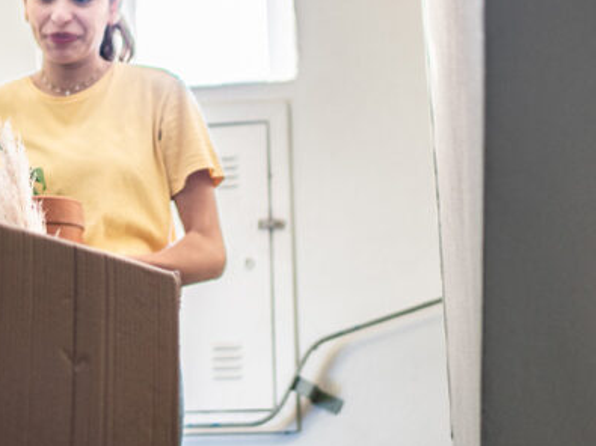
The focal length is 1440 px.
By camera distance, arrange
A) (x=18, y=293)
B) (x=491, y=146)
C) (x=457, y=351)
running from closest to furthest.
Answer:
1. (x=18, y=293)
2. (x=491, y=146)
3. (x=457, y=351)

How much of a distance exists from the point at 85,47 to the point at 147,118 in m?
0.17

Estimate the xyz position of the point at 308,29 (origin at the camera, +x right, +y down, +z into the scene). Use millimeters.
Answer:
(26, -492, 3660)

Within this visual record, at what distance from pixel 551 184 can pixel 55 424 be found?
0.76 meters

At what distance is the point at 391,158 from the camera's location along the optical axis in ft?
11.7

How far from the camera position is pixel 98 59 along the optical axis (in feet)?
8.00

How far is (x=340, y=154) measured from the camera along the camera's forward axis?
358 centimetres

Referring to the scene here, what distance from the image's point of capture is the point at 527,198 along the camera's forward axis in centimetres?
175

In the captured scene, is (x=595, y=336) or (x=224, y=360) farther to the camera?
(x=224, y=360)

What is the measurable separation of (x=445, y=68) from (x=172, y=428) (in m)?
0.76

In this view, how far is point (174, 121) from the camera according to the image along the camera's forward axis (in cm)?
234

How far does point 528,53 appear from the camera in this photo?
1.66 meters

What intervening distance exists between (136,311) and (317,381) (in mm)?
2116

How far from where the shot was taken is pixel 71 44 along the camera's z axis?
93.4 inches

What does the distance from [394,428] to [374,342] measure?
206mm

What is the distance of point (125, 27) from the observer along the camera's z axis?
8.33 feet

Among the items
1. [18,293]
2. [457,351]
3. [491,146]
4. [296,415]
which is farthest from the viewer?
[296,415]

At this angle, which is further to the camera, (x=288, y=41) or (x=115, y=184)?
(x=288, y=41)

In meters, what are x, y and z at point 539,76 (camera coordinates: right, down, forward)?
(0.27, -0.17, 1.67)

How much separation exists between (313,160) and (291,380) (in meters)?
0.55

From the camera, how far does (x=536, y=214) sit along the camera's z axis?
69.5 inches

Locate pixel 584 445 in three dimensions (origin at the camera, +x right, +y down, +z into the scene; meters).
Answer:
(0.38, 0.29, 1.97)

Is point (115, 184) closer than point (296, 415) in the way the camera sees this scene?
Yes
